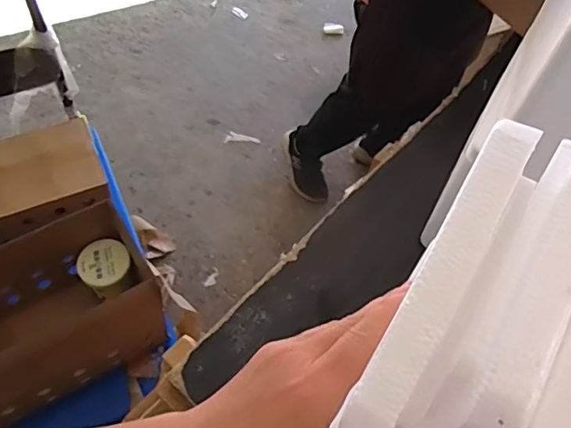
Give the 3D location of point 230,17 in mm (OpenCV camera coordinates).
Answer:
(-223, -793, 2087)

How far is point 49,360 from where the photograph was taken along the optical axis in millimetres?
1002

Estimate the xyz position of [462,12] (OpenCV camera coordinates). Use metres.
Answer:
(0.375, -0.433, 1.146)

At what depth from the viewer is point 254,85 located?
1.95 m

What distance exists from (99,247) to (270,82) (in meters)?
1.06

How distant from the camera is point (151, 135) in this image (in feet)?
5.80

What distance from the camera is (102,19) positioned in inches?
80.52

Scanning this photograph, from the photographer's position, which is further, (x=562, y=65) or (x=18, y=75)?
(x=18, y=75)

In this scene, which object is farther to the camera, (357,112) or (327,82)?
(327,82)

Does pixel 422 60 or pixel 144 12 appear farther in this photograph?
pixel 144 12

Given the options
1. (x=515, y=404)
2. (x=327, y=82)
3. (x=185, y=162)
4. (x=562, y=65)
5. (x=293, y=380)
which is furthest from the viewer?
(x=327, y=82)

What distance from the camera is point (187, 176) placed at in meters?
1.77

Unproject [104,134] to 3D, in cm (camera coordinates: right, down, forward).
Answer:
(-60.1, -26.6, 171.2)

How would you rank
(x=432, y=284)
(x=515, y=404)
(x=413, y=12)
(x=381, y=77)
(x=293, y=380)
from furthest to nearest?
(x=381, y=77), (x=413, y=12), (x=293, y=380), (x=432, y=284), (x=515, y=404)

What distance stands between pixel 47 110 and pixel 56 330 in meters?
1.15

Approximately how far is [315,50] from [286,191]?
0.70m

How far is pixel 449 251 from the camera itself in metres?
0.23

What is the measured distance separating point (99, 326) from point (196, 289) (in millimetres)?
540

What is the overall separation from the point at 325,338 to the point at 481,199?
112mm

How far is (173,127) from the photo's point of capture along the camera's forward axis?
5.867ft

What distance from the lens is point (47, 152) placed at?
52.06 inches

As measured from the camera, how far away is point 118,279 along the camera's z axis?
1165 mm

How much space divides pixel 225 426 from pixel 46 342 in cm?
84.0
